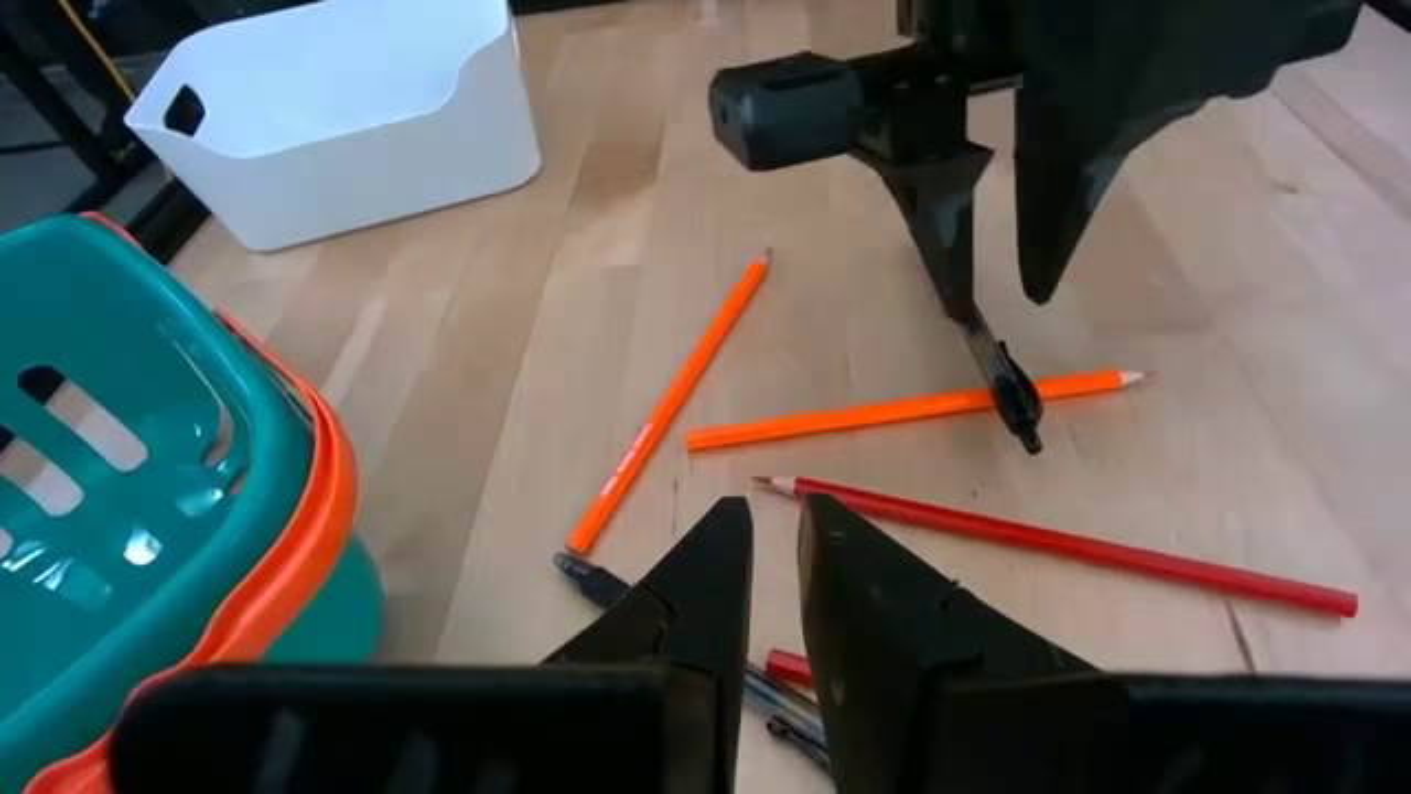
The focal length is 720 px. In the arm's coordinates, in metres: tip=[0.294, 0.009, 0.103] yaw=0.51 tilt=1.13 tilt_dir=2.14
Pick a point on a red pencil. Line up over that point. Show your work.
Red pencil: pixel (1059, 548)
Spot straight below the gripper: (808, 769)
Gap right in the image: about 0.083 m
Gap up in the image: about 0.058 m
Image right, in the arm's axes = (cos(yaw), sin(yaw)) = (cos(0.51), sin(0.51)) = (0.873, 0.488)
Image up, in the arm's axes = (-sin(yaw), cos(yaw)) = (-0.488, 0.873)
Move = gap right * image right + gap up * image up = 0.083 * (0.873, 0.488) + 0.058 * (-0.488, 0.873) = (0.044, 0.091) m
Target = tip + move = (0.294, 0.009) + (0.044, 0.091) = (0.338, 0.100) m
Distance to move = sqrt(0.044^2 + 0.091^2) = 0.101 m
Lined up before moving (within 0.02 m)? 0.101 >= 0.02, so no
